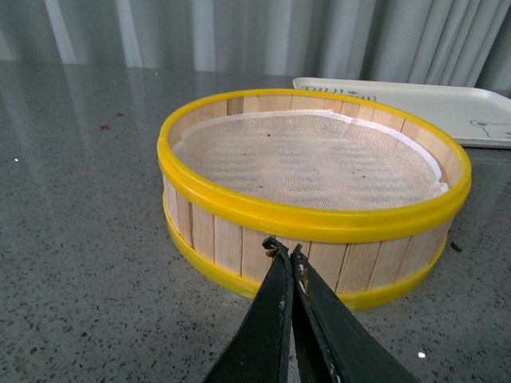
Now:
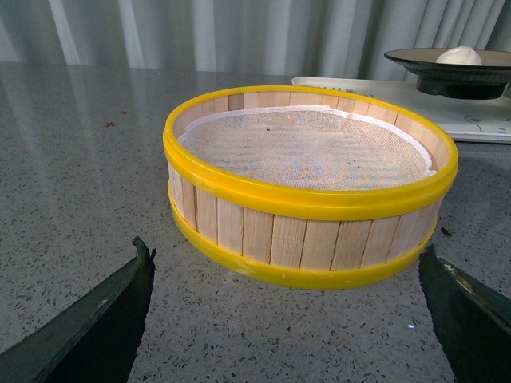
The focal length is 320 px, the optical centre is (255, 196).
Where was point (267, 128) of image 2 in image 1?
[268, 134]
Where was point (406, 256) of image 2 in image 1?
[416, 276]
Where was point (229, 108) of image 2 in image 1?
[228, 113]
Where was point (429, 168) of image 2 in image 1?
[439, 180]
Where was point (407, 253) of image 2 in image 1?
[417, 273]
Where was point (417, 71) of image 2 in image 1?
moved
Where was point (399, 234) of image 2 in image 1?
[409, 255]
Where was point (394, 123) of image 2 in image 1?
[400, 130]
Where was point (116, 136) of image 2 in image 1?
[111, 140]
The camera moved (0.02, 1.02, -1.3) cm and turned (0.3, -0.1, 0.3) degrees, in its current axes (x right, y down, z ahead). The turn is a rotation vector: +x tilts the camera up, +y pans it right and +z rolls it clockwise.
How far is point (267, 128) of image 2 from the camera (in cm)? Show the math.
Match in image 1: (268, 134)
Lens distortion: small
Corrected for the turn = (268, 134) rotated by (-0.3, 0.1, -0.3) degrees = (268, 136)
Parallax in y = 136 − 128 = 8 px, too small to triangulate
Depth ≈ 33.4 cm
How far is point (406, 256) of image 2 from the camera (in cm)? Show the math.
Match in image 1: (416, 276)
Lens distortion: small
Corrected for the turn = (416, 276) rotated by (-0.3, 0.1, -0.3) degrees = (417, 277)
Parallax in y = 277 − 256 = 21 px
Pixels from centre = 277 − 196 = 81 px
Depth = (focal length × move down − pixels from centre × move ahead) ÷ parallax = (320 × 1.02 − 81 × (-1.3)) ÷ 21 = (326.4 − (-105.3)) ÷ 21 = 431.7 ÷ 21 = 20.6 cm
